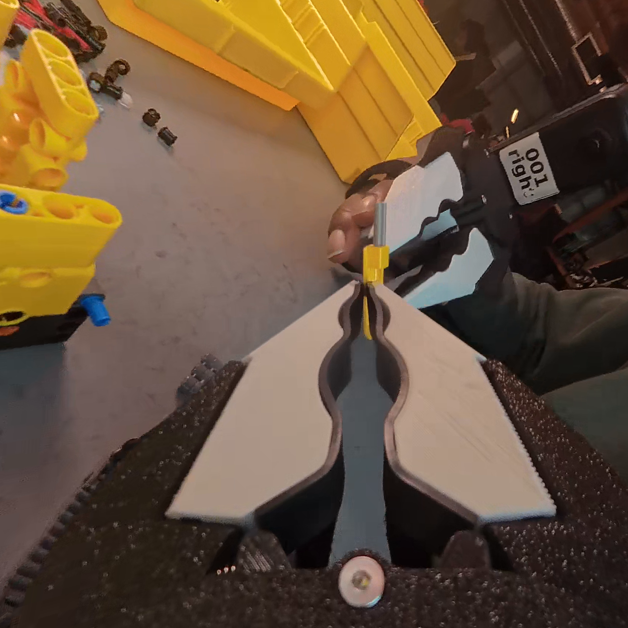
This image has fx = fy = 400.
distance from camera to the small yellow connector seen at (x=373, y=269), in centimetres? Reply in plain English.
The camera sees the small yellow connector seen at (x=373, y=269) at a depth of 14.7 centimetres.

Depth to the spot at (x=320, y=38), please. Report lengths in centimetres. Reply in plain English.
The z-distance from the camera to the spot at (x=320, y=38) is 40.8 centimetres.

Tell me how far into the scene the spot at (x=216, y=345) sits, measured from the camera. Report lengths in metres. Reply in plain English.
From the viewpoint of this photo, the spot at (x=216, y=345) is 0.199 metres away.

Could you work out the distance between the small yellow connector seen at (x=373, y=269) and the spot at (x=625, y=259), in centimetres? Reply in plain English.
A string stretched from the small yellow connector seen at (x=373, y=269) to the spot at (x=625, y=259) would measure 422.4 centimetres.

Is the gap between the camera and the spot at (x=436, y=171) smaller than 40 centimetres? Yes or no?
Yes

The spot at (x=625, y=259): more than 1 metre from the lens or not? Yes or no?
Yes

